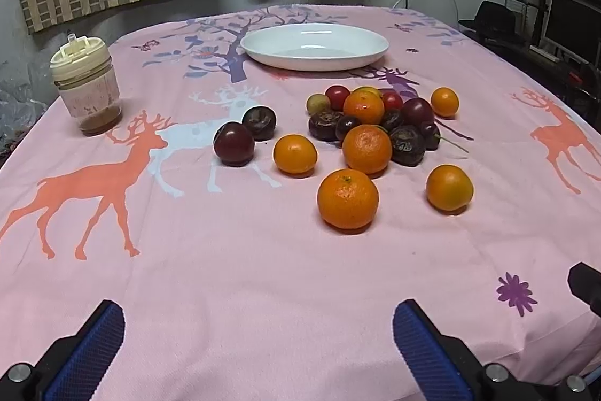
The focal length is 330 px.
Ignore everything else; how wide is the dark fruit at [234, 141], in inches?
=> 1.6
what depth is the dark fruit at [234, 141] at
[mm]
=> 295
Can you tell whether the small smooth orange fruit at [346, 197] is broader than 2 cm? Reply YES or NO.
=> YES.
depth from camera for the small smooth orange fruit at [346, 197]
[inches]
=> 8.7
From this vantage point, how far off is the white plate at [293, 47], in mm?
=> 556
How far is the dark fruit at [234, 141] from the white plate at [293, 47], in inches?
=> 14.4
